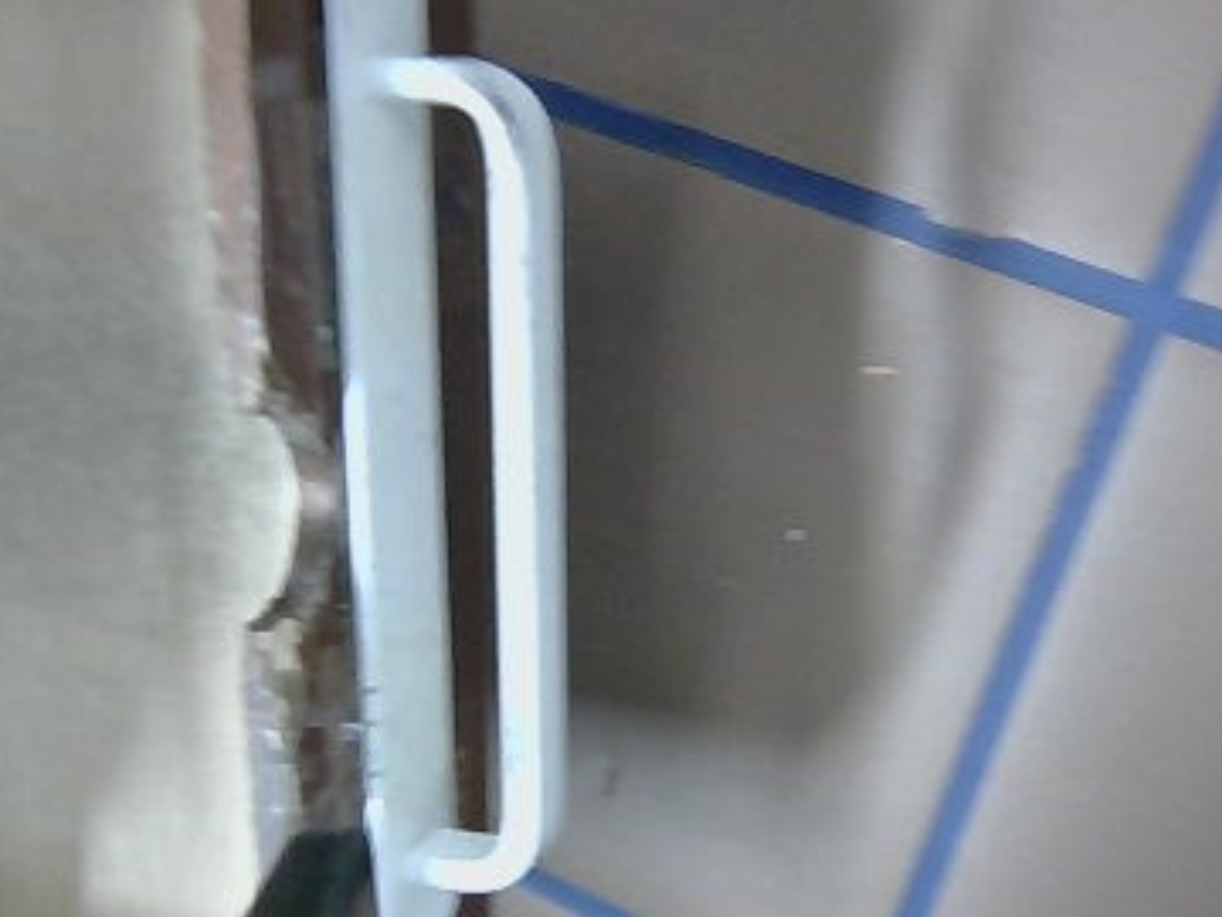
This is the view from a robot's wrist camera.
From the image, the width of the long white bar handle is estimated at 4.0 centimetres.
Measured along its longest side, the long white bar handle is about 16.0 centimetres.
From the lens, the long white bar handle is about 28.0 centimetres away.
